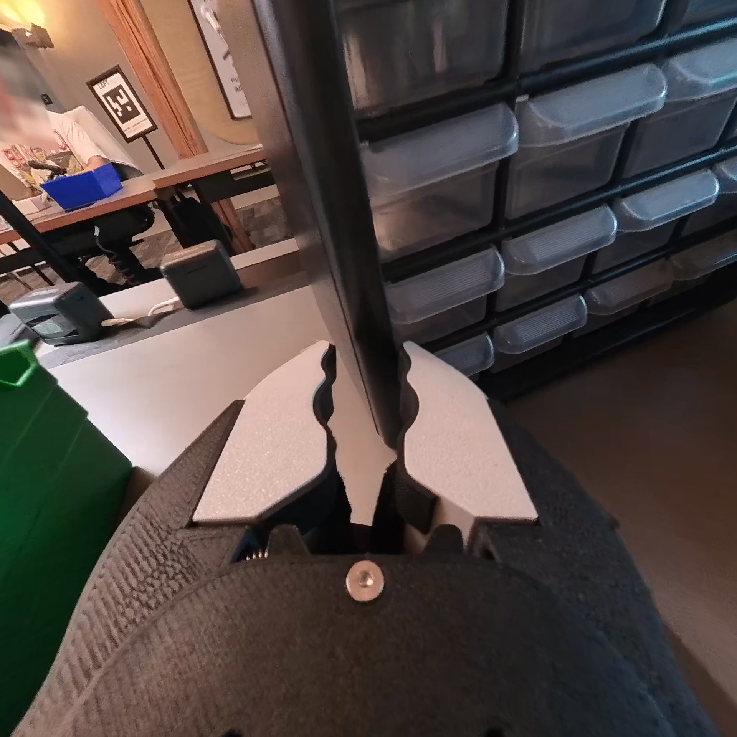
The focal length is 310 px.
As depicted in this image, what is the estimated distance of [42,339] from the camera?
0.384m

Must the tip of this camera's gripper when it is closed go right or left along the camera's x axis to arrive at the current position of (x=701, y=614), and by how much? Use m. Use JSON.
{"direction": "right", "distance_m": 0.125}

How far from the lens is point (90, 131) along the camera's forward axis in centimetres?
182.3

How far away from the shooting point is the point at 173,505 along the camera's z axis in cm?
6.5

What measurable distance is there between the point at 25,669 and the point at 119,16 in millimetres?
2738

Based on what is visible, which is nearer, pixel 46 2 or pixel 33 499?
pixel 33 499

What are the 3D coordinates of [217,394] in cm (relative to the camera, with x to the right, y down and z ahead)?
(-12.9, 2.2, 26.4)

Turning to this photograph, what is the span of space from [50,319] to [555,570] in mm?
515

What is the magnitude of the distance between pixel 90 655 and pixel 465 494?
67 millimetres

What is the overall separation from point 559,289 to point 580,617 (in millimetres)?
161

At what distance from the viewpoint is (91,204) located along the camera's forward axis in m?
1.329

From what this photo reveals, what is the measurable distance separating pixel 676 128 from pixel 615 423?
0.461ft

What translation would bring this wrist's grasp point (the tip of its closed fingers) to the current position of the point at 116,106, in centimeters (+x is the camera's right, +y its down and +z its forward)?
(-156.7, -162.5, 178.3)

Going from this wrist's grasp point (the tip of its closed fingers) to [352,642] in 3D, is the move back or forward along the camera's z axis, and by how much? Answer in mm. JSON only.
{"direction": "back", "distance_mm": 101}

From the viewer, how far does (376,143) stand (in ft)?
0.309

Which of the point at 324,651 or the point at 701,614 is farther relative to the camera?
the point at 701,614

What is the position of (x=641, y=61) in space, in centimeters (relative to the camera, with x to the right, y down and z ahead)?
(9.5, -10.7, 10.8)

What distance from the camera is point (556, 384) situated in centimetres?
20.5

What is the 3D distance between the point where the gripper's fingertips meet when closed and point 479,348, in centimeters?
6.2

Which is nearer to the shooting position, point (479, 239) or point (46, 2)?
point (479, 239)

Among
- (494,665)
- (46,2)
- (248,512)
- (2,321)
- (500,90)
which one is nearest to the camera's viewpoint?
(494,665)

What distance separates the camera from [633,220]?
5.60 inches

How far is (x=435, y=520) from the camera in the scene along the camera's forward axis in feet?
0.225

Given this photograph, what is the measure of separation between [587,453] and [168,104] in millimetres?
2716

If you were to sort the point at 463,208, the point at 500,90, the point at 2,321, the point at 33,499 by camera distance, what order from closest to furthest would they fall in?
the point at 500,90 → the point at 463,208 → the point at 33,499 → the point at 2,321

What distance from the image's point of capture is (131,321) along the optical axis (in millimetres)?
385

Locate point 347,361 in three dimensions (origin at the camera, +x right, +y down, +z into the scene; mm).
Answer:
(-13, -4, 191)
